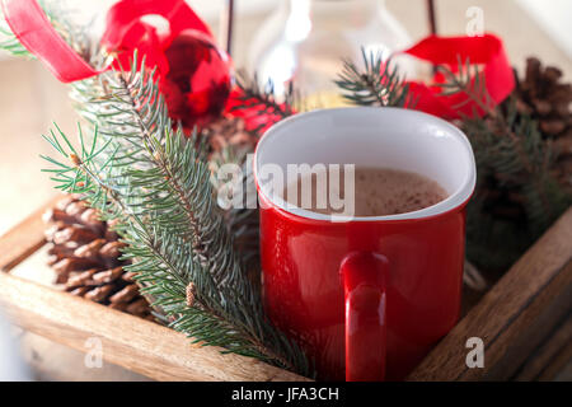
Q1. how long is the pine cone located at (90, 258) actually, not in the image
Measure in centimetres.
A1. 7.3 centimetres

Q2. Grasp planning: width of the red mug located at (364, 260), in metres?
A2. 0.087 metres

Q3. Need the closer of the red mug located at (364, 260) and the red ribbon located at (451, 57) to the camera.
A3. The red mug

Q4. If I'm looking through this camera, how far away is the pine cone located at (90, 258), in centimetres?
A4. 50.4 centimetres

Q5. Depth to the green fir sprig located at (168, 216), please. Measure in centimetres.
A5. 44.9 centimetres

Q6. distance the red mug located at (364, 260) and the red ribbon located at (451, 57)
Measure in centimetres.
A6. 16.1 centimetres

